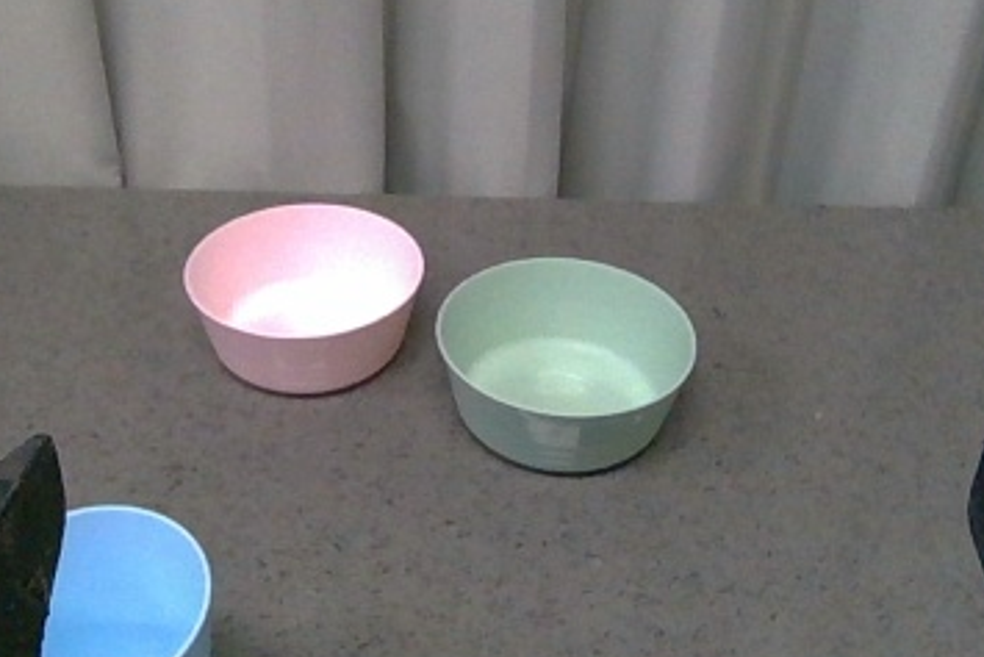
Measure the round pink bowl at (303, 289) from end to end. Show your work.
Actual span: about 11.3 cm
Opposite edges: (189, 298), (414, 298)
Span in pixels = 414 - 189 = 225 px
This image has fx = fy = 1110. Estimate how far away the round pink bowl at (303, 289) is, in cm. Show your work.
Depth = focal length * actual span / span in pixels = 1110 * 11.3 / 225 = 55.7 cm
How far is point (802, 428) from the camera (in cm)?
52.2
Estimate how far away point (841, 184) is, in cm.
73.0
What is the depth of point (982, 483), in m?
0.099
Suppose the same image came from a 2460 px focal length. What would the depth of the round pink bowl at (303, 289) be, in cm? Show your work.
Depth = focal length * actual span / span in pixels = 2460 * 11.3 / 225 = 123.5 cm
